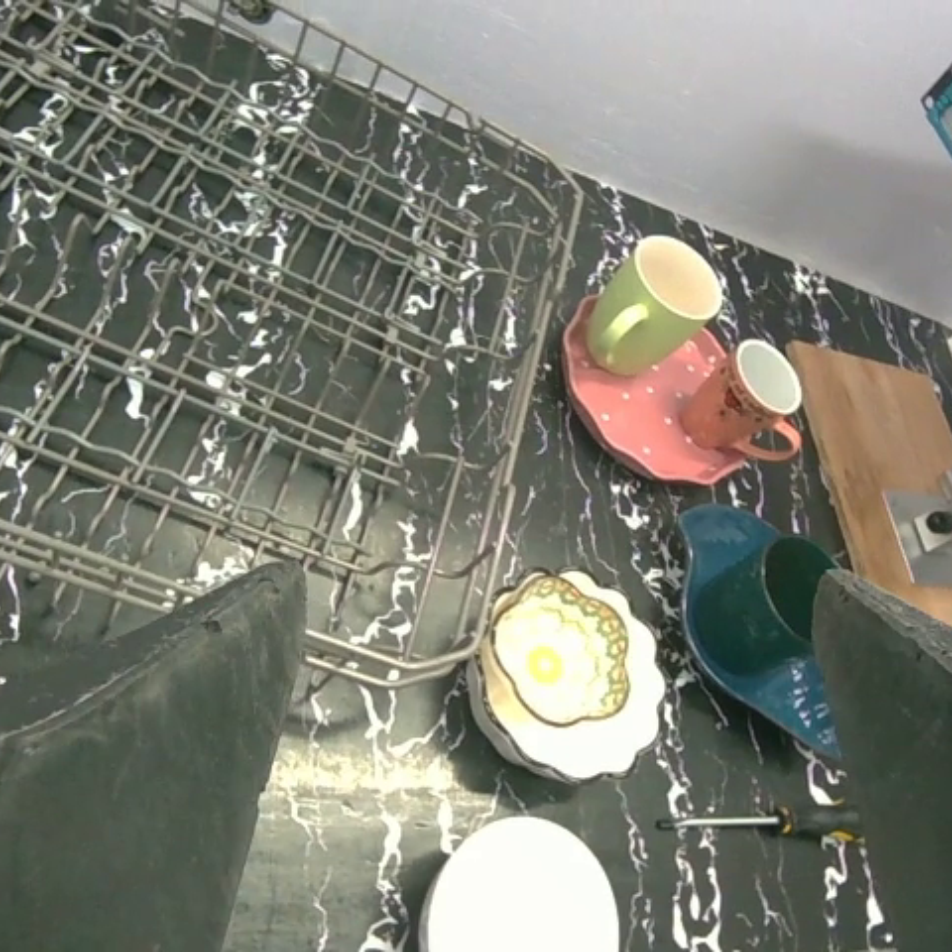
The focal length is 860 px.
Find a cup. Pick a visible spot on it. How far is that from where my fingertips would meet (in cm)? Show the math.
Where the fingertips would meet: pixel (555, 587), depth ≈ 14.9 cm
Cup: pixel (663, 298), depth ≈ 68.7 cm
Forward = object depth − fingertip depth = 68.7 − 14.9 = 53.8 cm
Right of the fingertips ≈ 7.7 cm
Down from the fingertips ≈ -16.7 cm
Straight-line distance = √(forward² + right² + down²) = √(53.8² + 7.7² + (-16.7)²) = 56.9 cm
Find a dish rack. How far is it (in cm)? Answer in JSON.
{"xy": [143, 395], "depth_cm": 52.7}
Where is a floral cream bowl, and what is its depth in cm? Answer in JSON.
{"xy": [564, 673], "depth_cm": 56.8}
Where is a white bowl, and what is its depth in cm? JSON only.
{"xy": [518, 893], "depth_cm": 45.4}
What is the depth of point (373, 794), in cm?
49.0
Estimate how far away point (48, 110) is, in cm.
58.5
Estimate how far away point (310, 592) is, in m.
0.527
